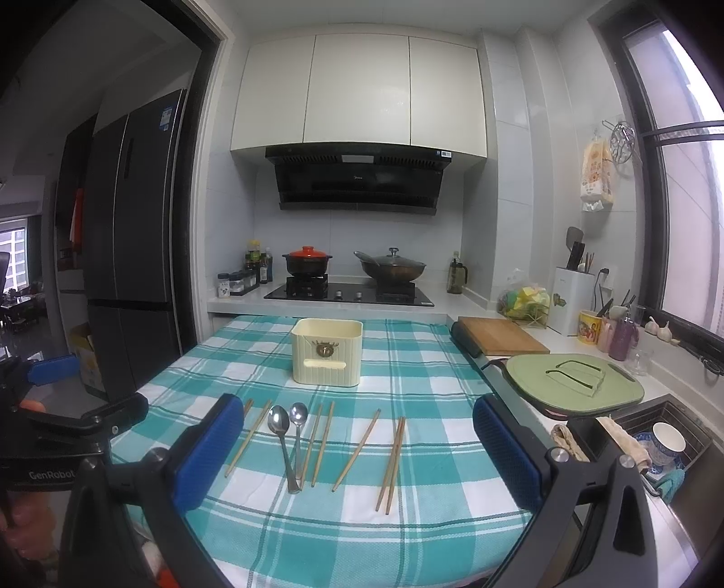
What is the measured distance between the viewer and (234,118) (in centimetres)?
106.4

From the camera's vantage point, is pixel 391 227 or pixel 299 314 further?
pixel 391 227

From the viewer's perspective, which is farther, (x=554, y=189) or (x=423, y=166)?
(x=423, y=166)

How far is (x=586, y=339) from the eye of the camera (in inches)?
29.72

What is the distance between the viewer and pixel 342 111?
3.464 feet

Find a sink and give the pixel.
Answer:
(695, 494)

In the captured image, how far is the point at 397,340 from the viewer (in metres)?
0.939

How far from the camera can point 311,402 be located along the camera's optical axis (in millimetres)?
569

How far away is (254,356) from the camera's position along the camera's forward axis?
764 millimetres

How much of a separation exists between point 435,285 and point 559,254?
2.676ft

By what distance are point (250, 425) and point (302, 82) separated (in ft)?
4.803

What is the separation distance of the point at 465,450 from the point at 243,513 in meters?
0.373

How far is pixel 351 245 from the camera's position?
160.5cm

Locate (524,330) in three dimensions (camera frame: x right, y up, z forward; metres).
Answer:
(0.569, -0.061, 0.825)

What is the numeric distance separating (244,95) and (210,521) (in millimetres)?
1653

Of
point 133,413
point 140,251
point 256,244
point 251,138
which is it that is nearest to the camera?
point 133,413

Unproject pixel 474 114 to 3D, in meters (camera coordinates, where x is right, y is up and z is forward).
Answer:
(0.578, 0.978, 1.022)

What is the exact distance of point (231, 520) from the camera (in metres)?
0.259

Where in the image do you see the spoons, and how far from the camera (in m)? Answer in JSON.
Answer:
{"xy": [278, 420], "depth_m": 0.470}
